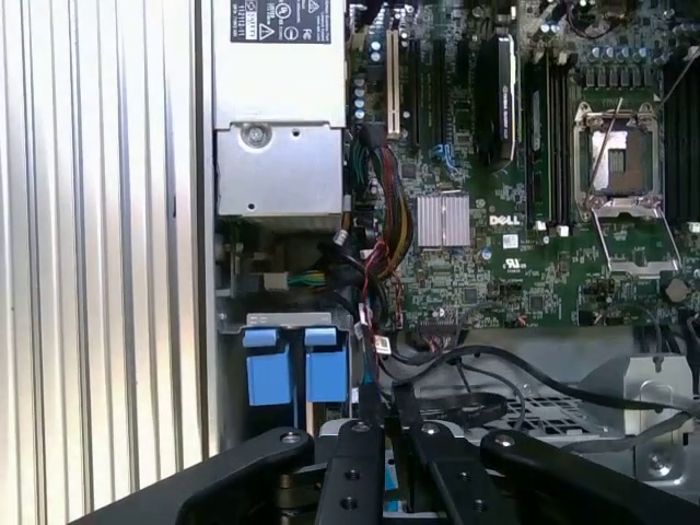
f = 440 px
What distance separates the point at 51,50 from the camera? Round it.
about 0.37m

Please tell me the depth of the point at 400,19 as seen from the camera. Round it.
about 0.36m

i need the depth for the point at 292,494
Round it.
about 0.10m

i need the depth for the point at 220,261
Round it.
about 0.24m

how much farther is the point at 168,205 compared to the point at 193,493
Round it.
about 0.29m

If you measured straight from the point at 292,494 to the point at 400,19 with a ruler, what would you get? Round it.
about 0.37m

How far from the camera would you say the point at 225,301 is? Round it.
about 0.23m

